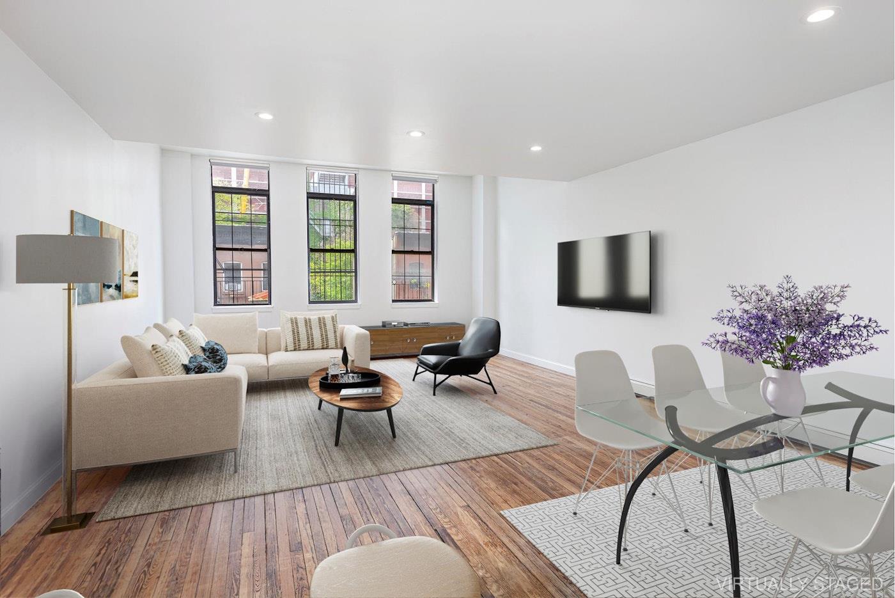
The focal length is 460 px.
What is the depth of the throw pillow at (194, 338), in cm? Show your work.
Edges: (182, 329), (202, 354)
True span ≈ 29.6 cm
Span in pixels = sqrt((202 - 182)^2 + (354 - 329)^2) = 32 px
Depth = focal length * true span / span in pixels = 460 * 29.6 / 32 = 425.5 cm
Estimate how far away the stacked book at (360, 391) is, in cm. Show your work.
Edges: (339, 394), (382, 391)
True span ≈ 34.4 cm
Span in pixels = sqrt((382 - 339)^2 + (394 - 391)^2) = 43 px
Depth = focal length * true span / span in pixels = 460 * 34.4 / 43 = 368.0 cm
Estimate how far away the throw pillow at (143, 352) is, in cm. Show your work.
Edges: (148, 327), (147, 377)
True span ≈ 33.6 cm
Span in pixels = sqrt((148 - 147)^2 + (377 - 327)^2) = 50 px
Depth = focal length * true span / span in pixels = 460 * 33.6 / 50 = 309.1 cm
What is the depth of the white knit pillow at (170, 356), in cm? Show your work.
Edges: (151, 353), (191, 353)
True span ≈ 27.2 cm
Span in pixels = 191 - 151 = 40 px
Depth = focal length * true span / span in pixels = 460 * 27.2 / 40 = 312.8 cm
